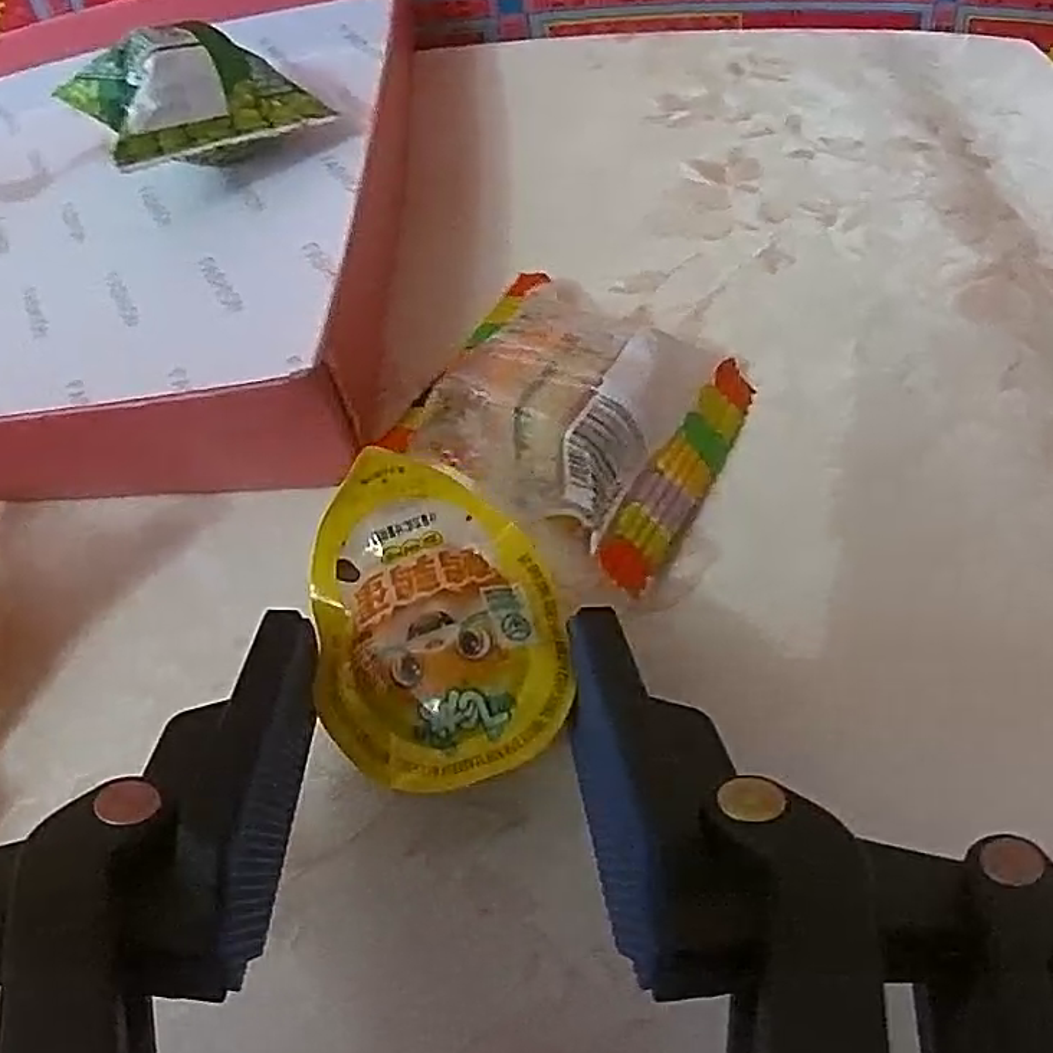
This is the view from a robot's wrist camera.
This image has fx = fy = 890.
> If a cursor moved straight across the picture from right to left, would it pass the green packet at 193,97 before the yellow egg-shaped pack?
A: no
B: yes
A
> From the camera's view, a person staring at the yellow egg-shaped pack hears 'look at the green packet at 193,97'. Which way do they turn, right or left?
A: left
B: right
A
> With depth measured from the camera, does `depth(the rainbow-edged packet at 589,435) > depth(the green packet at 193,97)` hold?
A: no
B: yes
A
